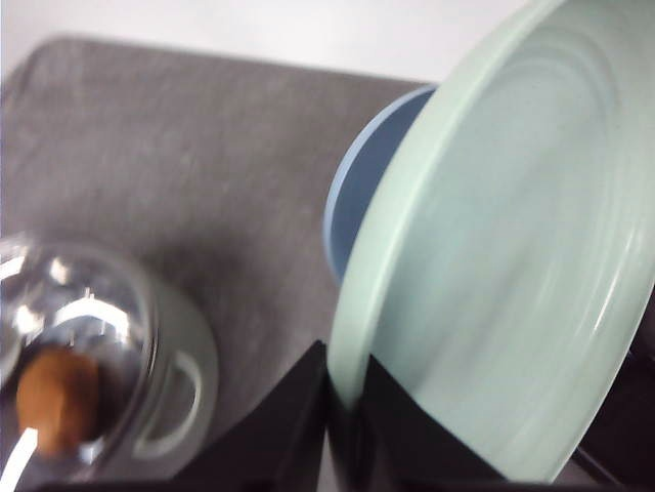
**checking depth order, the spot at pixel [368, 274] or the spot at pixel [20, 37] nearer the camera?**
the spot at pixel [368, 274]

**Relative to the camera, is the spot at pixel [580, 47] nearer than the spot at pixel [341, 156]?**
yes

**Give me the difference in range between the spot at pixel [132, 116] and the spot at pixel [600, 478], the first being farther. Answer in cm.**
32.4 centimetres

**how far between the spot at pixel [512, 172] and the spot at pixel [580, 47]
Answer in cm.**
4.2 centimetres

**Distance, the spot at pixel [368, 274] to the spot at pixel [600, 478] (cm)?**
37.3 centimetres

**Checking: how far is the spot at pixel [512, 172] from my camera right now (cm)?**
16.0 centimetres

